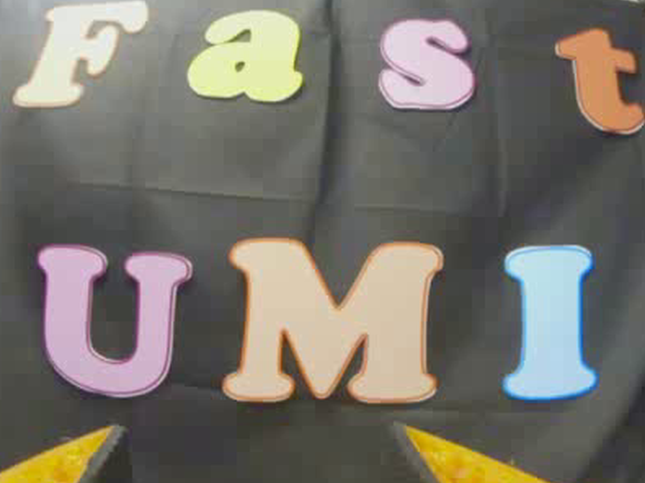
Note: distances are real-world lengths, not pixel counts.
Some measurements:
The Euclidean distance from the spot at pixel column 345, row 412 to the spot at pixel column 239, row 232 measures 41.3cm.
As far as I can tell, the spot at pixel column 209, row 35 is 109.6cm from the camera.
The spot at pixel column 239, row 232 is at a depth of 96.9cm.
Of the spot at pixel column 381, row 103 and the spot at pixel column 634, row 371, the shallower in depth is the spot at pixel column 634, row 371.
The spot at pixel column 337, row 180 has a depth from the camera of 99.1cm.
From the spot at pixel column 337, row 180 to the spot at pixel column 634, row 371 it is 69.2cm.
